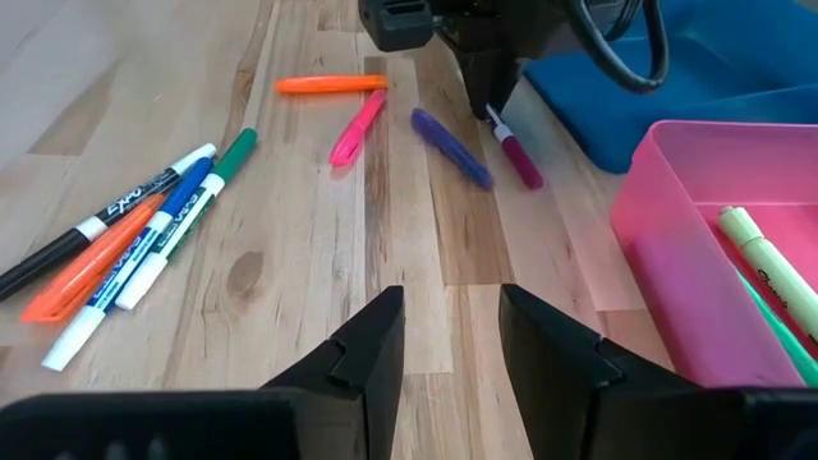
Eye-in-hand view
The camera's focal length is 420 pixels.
1. Which is in closer range of the fingertips, the orange marker at (x=331, y=84) or the purple marker at (x=450, y=148)? Reply in plain English.
Out of the orange marker at (x=331, y=84) and the purple marker at (x=450, y=148), the TCP is closer to the purple marker.
2. gripper pushed 32 cm where it points... still short of the pink marker at (x=355, y=125)? Reply YES or NO.
NO
3. how much do we shift the wrist sideways to center the fingers on the pink marker at (x=355, y=125)
Reply in plain English.
Measured left/right from the fingertips, the pink marker at (x=355, y=125) sits 5.5 cm to the left.
